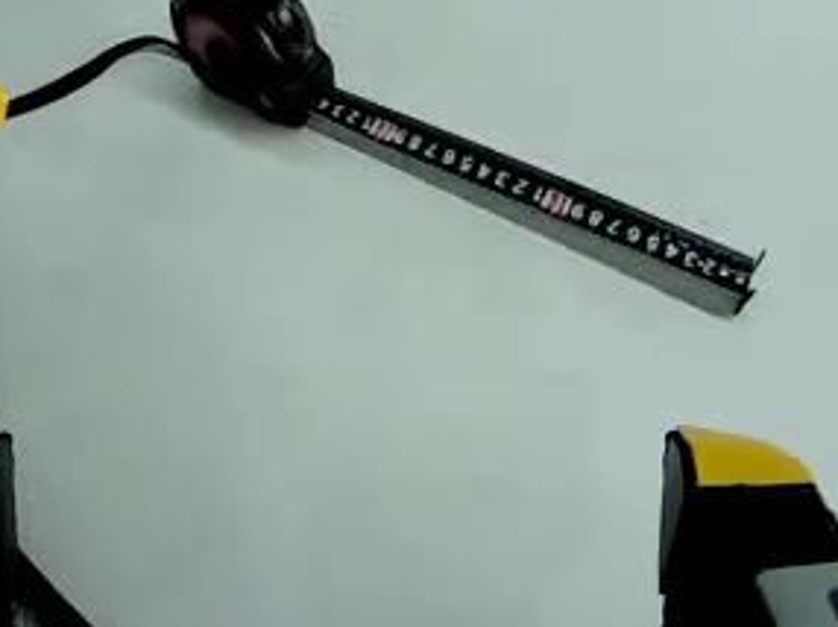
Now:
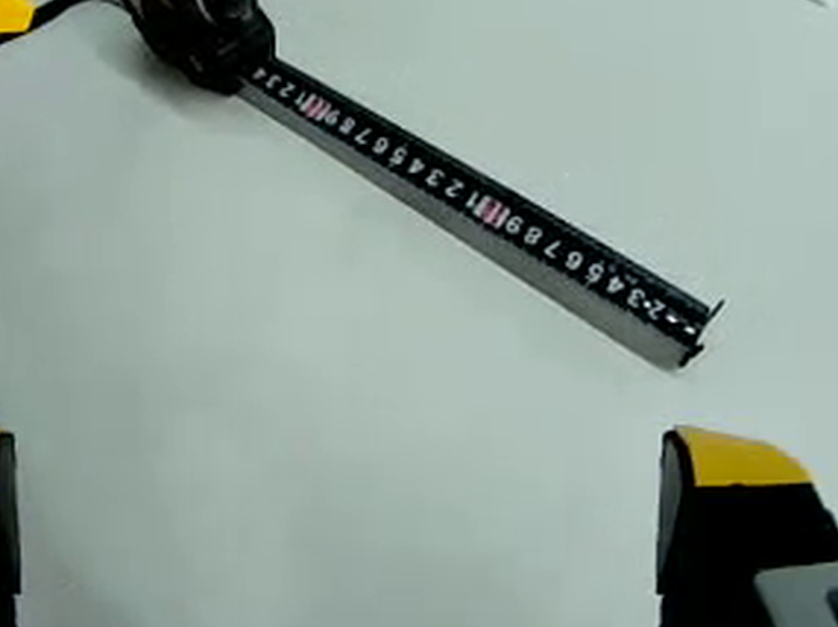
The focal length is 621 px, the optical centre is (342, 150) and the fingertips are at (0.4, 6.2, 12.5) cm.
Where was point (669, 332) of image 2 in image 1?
[723, 284]
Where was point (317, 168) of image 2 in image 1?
[393, 184]
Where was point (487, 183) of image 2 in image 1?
[549, 177]
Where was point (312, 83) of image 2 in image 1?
[375, 108]
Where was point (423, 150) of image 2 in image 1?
[488, 156]
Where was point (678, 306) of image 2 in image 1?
[727, 261]
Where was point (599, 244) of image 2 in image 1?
[652, 218]
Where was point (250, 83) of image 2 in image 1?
[317, 113]
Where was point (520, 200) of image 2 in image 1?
[579, 189]
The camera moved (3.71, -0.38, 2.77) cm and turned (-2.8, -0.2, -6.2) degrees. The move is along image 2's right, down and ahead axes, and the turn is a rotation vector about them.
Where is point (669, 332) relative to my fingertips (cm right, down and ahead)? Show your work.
In image 1: (723, 284)
Lens distortion: too large to triangulate
Depth by eye ~ 20.8 cm
Right of the camera ~ 12.6 cm
Down from the camera ~ 7.0 cm
Offset = (right, down, depth) - fingertips = (12.6, 7.0, 20.8) - (0.4, 6.2, 12.5) = (12.2, 0.8, 8.3) cm
Between the fingers? no
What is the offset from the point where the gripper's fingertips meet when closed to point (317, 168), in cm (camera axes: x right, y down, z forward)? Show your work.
In image 1: (393, 184)
Lens distortion: small
Corrected for the turn = (393, 184) rotated by (2.8, 0.2, 6.2) degrees = (393, 159)
Shift in x = 393 - 317 = 76 px
Pixels from centre = 393 - 342 = 51 px
Depth = (focal length * move right - pixels from centre * move ahead) / shift = (621 * 3.71 - 51 * 2.77) / 76 = (2303.91 - 141.27) / 76 = 2162.64 / 76 = 28.5 cm
Right of the camera = (x - centre x) * depth / focal length = (317 - 342) * 28.5 / 621 = -1.1 cm
Down from the camera = (y - centre y) * depth / focal length = (168 - 150) * 28.5 / 621 = 0.8 cm
Offset = (right, down, depth) - fingertips = (-1.1, 0.8, 28.5) - (0.4, 6.2, 12.5) = (-1.5, -5.4, 16.0) cm
Between the fingers? no
